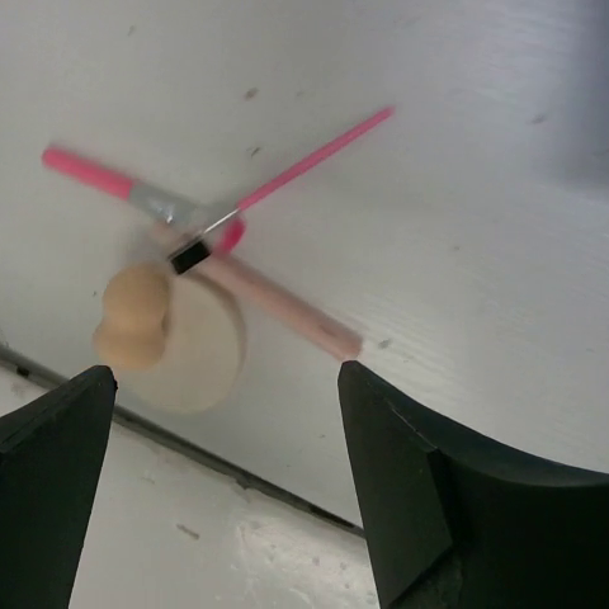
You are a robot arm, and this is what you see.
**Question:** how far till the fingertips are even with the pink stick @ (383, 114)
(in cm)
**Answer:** 13.1 cm ahead.

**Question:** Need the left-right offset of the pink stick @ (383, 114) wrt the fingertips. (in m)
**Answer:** It comes to 0.069 m to the right.

